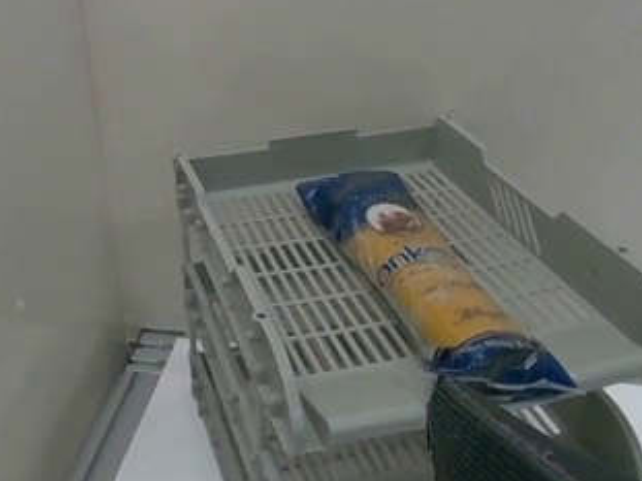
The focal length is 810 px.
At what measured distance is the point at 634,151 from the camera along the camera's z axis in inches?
29.09

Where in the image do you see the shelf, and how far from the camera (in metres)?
(636, 327), 0.519 metres

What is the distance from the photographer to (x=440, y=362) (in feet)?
1.532

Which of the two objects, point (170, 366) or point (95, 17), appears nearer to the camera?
point (95, 17)

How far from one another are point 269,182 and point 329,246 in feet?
0.361

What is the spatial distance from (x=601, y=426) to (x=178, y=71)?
1.526 feet

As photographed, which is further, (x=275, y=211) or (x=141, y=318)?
(x=141, y=318)

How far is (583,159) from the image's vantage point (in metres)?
0.750

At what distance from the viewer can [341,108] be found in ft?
2.471

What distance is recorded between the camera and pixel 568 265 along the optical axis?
0.582 meters

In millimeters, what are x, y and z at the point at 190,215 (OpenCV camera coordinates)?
(-104, -20, 643)

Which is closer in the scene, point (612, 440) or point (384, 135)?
point (612, 440)

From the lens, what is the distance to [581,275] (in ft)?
1.873

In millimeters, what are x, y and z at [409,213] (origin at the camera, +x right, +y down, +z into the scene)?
(64, -19, 614)

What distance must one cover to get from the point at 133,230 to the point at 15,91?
26.7cm

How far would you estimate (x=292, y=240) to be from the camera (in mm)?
641

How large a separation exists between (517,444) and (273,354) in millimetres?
333

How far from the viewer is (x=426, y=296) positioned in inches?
20.05
